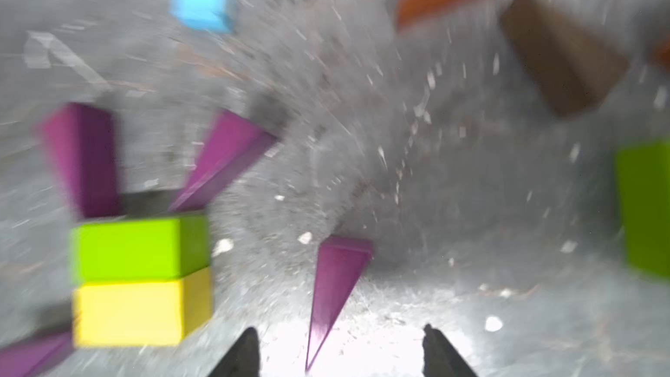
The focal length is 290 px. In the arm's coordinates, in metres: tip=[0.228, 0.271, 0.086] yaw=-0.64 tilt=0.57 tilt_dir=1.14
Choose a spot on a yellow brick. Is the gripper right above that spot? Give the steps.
Yellow brick: at (125, 314)
Where the gripper would land: (364, 281)
Error right in the image ~ -0.124 m
Error up in the image ~ -0.013 m
Image right, in the arm's axes = (cos(yaw), sin(yaw)) = (cos(-0.64), sin(-0.64)) = (0.802, -0.597)
Image up, in the arm's axes = (-sin(yaw), cos(yaw)) = (0.597, 0.802)
Move = error right * image right + error up * image up = -0.124 * (0.802, -0.597) + (-0.013) * (0.597, 0.802) = (-0.107, 0.064) m
Target = tip + move = (0.228, 0.271) + (-0.107, 0.064) = (0.121, 0.335) m
Length of the move = sqrt((-0.107)**2 + 0.064**2) = 0.125 m
Lined up (within 0.02 m)? 0.125 >= 0.02, so no
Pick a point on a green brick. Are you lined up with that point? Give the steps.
Green brick: at (157, 249)
Where the gripper would land: (364, 281)
Error right in the image ~ -0.107 m
Error up in the image ~ 0.019 m
Image right, in the arm's axes = (cos(yaw), sin(yaw)) = (cos(-0.64), sin(-0.64)) = (0.802, -0.597)
Image up, in the arm's axes = (-sin(yaw), cos(yaw)) = (0.597, 0.802)
Move = error right * image right + error up * image up = -0.107 * (0.802, -0.597) + 0.019 * (0.597, 0.802) = (-0.074, 0.079) m
Target = tip + move = (0.228, 0.271) + (-0.074, 0.079) = (0.154, 0.350) m
Length of the move = sqrt((-0.074)**2 + 0.079**2) = 0.108 m
Lined up (within 0.02 m)? 0.108 >= 0.02, so no
